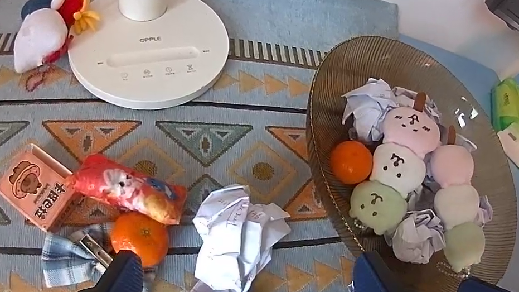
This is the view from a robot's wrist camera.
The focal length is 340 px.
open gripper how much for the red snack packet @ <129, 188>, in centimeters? About 2.7 cm
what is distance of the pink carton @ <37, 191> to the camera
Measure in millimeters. About 212 mm
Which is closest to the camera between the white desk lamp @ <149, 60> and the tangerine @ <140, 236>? The tangerine
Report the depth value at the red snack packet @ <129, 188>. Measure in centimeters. About 21.6 cm
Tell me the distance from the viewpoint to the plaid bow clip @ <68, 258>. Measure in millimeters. About 208 mm
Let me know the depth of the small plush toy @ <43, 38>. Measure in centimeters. About 24.3 cm
